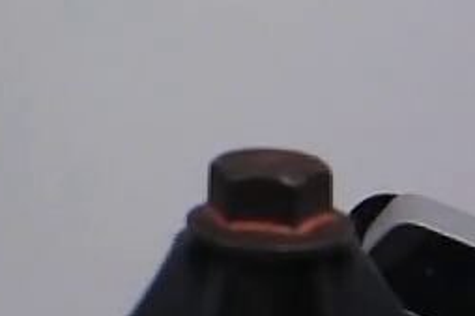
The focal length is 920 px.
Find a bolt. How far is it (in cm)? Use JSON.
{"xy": [270, 189], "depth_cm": 10.9}
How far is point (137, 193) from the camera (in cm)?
71.0
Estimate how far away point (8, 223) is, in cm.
72.8
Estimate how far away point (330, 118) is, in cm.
67.2
